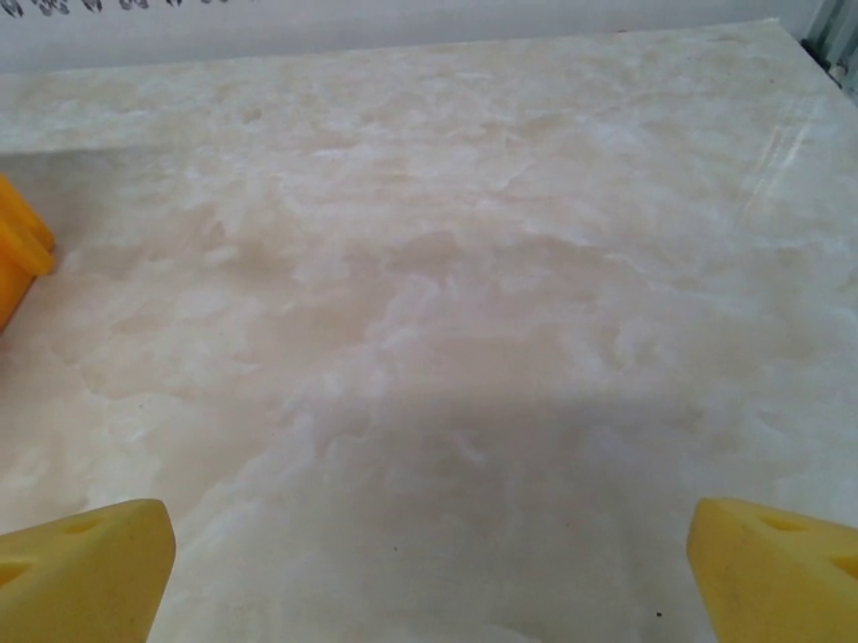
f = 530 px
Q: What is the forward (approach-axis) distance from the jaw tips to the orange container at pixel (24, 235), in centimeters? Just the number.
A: 17.0
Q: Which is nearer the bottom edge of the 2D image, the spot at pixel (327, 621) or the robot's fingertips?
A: the spot at pixel (327, 621)
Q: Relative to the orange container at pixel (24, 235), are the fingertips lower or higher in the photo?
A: lower
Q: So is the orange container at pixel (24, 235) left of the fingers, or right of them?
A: left
